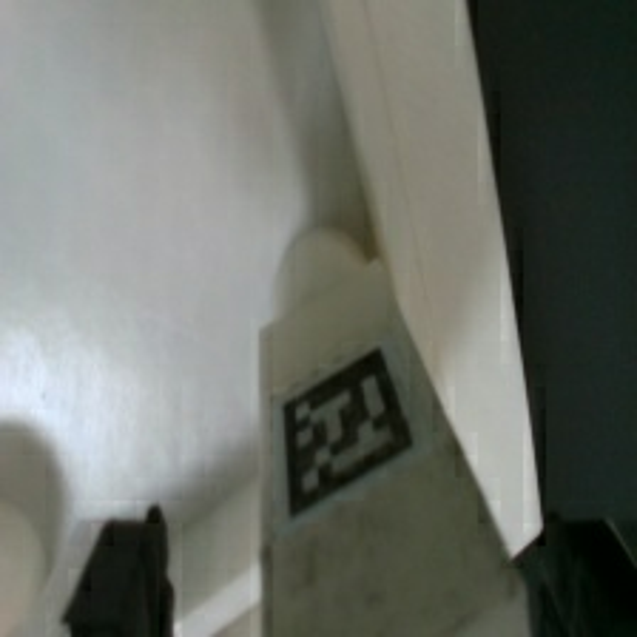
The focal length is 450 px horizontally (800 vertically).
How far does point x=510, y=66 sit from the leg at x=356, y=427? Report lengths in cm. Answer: around 8.7 centimetres
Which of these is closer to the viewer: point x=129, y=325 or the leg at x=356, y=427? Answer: the leg at x=356, y=427
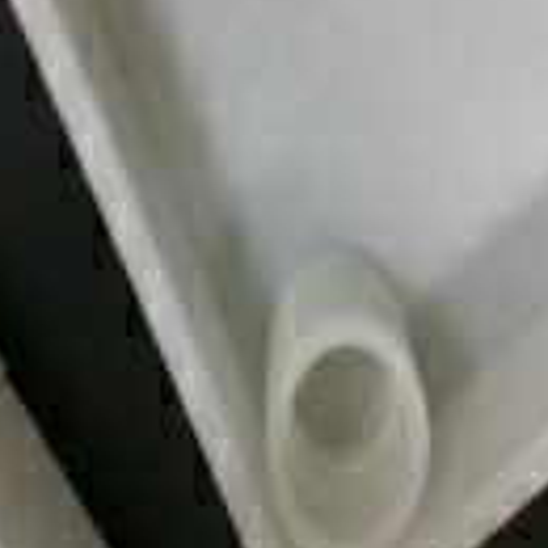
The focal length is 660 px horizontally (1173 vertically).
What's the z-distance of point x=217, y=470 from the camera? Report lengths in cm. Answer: around 13.7 centimetres
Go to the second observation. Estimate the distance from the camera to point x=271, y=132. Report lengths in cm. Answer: around 15.0 centimetres
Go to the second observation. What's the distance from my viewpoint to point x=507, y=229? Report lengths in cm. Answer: around 15.4 centimetres
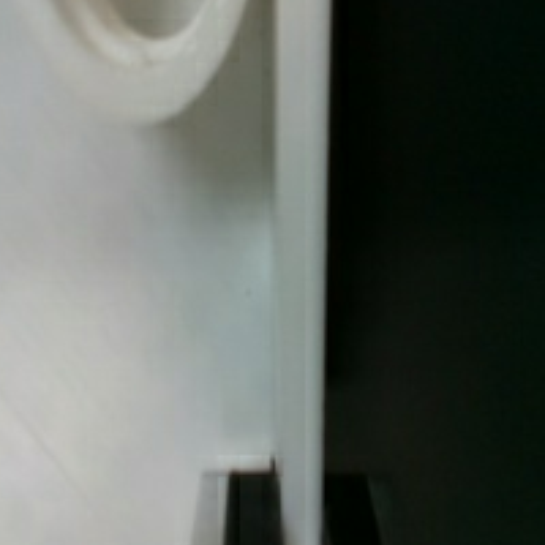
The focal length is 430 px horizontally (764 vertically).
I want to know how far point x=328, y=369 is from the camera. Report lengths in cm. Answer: around 9.8 centimetres
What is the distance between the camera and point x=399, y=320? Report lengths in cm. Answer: around 9.6 centimetres
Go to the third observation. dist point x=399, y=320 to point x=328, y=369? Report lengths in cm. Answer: around 1.7 centimetres
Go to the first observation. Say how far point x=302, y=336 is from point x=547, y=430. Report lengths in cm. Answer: around 10.3 centimetres
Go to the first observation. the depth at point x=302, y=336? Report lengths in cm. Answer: around 9.9 centimetres
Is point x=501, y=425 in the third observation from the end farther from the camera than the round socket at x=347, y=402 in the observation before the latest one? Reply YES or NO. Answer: NO
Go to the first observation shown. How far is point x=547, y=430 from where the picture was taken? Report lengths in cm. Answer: around 15.7 centimetres
